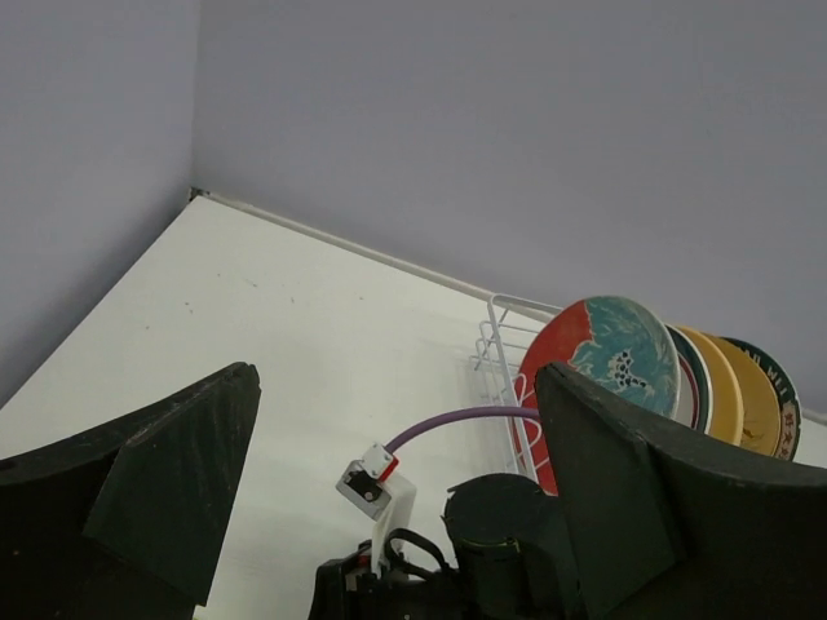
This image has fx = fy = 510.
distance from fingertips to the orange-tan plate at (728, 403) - 433 mm
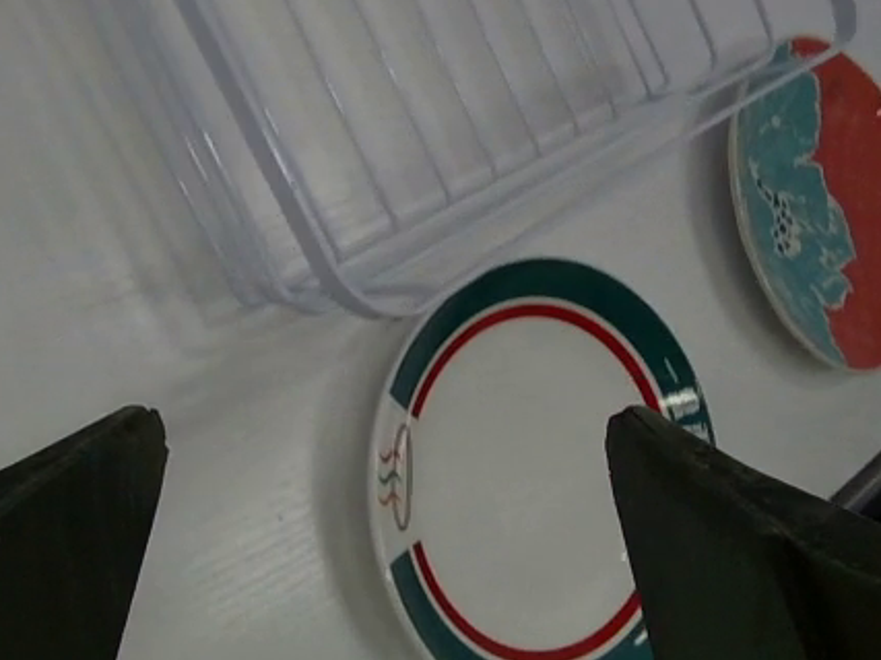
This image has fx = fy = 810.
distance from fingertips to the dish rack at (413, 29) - 264 mm
